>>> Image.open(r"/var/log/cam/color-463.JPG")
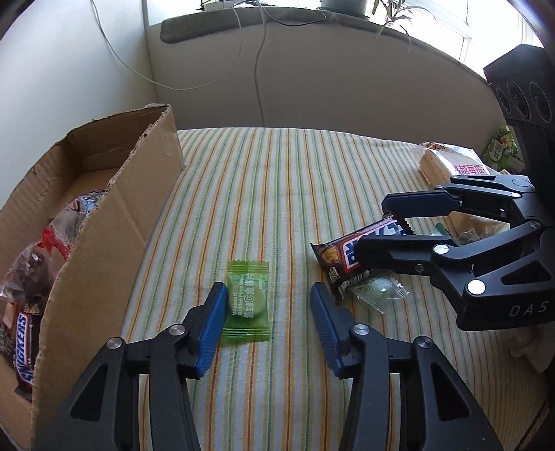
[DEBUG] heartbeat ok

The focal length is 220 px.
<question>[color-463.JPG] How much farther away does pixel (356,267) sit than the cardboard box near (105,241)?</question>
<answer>Along the optical axis, pixel (356,267) is offset behind the cardboard box near (105,241) by 3.4 cm.</answer>
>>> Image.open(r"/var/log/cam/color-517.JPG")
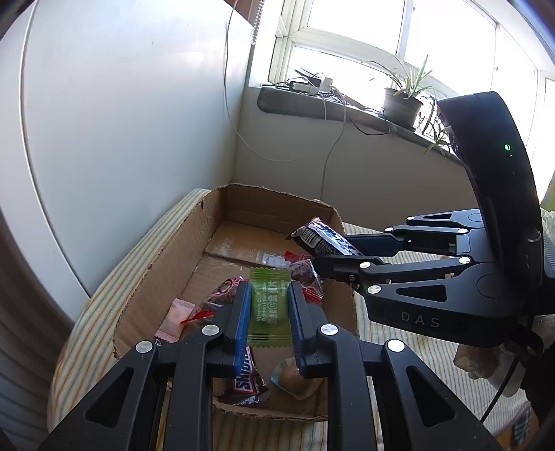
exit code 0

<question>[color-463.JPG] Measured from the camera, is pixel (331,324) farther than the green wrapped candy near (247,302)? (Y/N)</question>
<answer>N.</answer>
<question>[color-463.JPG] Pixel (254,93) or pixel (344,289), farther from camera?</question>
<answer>Of pixel (254,93) and pixel (344,289), the one with the larger depth is pixel (254,93).</answer>
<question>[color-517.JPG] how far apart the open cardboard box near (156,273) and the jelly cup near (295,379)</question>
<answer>The vector from the open cardboard box near (156,273) to the jelly cup near (295,379) has a length of 14.6 cm.</answer>
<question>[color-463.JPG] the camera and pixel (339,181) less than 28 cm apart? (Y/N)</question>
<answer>Y.</answer>
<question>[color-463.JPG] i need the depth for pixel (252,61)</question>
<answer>Along the camera's viewing axis, pixel (252,61) is 42.8 cm out.</answer>
